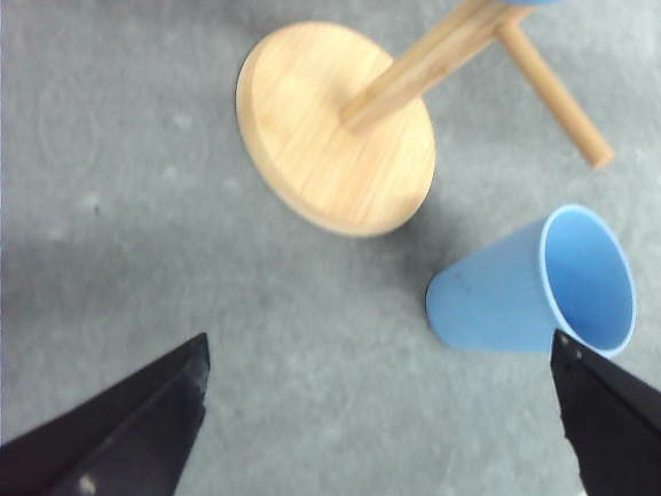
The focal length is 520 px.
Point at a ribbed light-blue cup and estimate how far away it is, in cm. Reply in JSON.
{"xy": [558, 273], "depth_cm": 34.2}
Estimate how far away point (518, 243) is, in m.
0.289
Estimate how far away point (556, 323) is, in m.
0.255
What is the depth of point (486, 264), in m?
0.308
